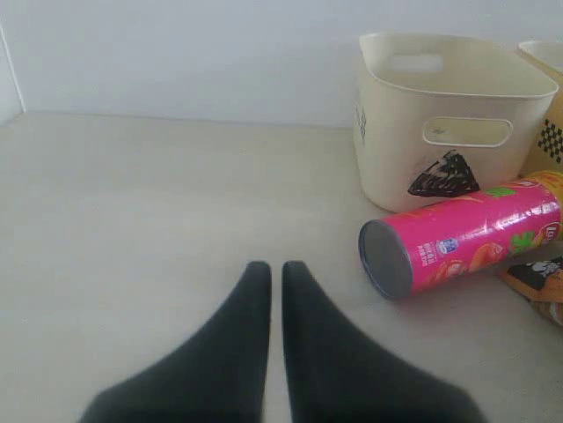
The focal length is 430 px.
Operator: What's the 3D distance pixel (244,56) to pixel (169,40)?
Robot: 0.106 metres
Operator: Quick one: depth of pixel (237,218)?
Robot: 0.452 metres
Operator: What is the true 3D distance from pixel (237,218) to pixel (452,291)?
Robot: 0.215 metres
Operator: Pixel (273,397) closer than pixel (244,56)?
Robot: yes
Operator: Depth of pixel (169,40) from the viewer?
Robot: 0.600 metres
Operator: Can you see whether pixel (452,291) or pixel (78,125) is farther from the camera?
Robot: pixel (78,125)
